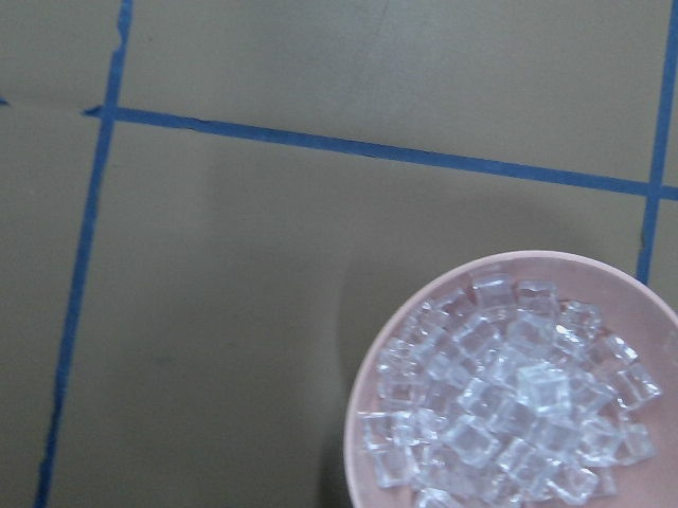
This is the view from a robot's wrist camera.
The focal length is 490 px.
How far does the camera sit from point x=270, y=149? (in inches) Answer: 14.1 inches
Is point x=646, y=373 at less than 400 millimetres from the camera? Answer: Yes
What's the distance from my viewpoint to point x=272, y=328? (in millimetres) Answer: 356 millimetres
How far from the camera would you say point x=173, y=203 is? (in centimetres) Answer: 35.6 centimetres
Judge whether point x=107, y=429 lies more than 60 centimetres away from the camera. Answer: No
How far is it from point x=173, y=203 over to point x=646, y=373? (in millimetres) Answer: 336 millimetres
